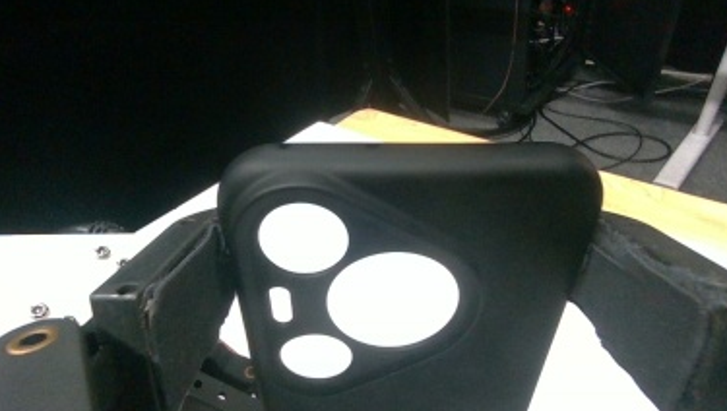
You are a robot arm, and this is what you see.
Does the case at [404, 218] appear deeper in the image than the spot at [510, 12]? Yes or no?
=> no
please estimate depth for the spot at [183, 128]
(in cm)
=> 108.3 cm
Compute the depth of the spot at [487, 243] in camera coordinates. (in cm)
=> 8.4 cm
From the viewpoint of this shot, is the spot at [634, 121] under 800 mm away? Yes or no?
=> no
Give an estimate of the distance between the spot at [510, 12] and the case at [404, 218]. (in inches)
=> 59.8 in
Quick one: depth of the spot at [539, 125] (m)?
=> 1.734 m
